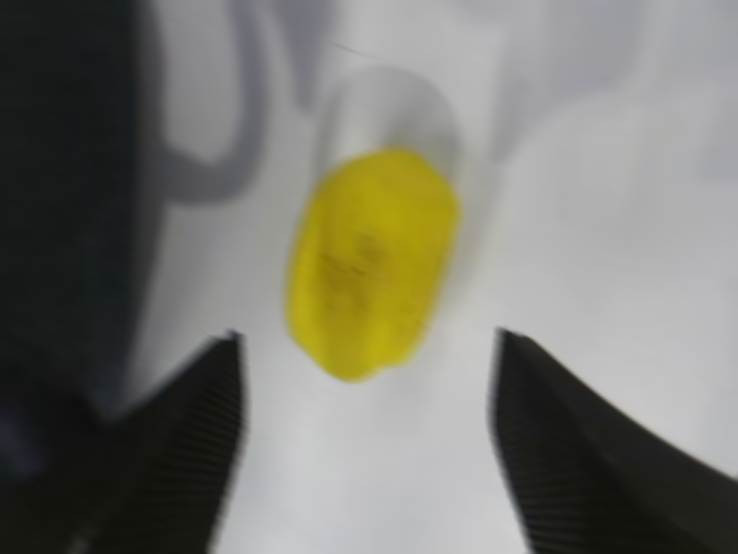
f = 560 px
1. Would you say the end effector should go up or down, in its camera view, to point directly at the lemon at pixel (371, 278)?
Up, as the camera sees it.
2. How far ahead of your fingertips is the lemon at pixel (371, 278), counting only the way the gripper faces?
2.0 cm or so.
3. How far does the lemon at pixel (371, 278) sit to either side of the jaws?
Something like 0.2 cm right.
